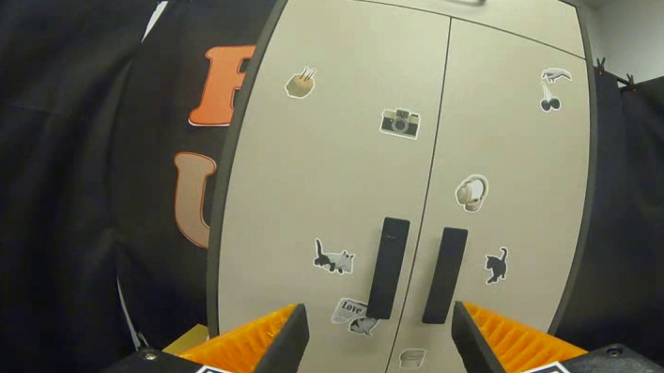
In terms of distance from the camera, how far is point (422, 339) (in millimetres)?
347

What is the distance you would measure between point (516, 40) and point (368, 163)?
316 mm

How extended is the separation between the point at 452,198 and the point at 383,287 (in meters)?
0.15

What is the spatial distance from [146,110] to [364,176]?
2.712ft

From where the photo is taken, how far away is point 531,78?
1.109 ft

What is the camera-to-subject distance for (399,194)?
13.85 inches

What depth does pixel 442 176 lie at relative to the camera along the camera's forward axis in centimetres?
34.7

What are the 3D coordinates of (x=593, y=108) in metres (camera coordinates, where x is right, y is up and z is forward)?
(0.409, 0.134, 0.326)

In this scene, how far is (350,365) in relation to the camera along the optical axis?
1.167ft

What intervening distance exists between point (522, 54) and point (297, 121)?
0.35 m

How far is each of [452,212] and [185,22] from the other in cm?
110.8

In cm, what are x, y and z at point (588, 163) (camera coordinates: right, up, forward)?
(37.9, 3.1, 32.7)

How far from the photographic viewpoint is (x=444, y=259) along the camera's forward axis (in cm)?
33.0

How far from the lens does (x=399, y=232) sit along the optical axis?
0.34 meters

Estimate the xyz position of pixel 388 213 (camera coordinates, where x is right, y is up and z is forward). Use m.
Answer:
(0.066, -0.038, 0.352)

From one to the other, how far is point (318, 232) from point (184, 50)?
2.933ft

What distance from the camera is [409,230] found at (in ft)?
1.15

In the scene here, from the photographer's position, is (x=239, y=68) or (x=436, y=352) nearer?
(x=436, y=352)

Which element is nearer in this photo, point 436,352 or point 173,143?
point 436,352

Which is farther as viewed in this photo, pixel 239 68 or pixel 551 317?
pixel 239 68

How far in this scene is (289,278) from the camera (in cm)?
36.1
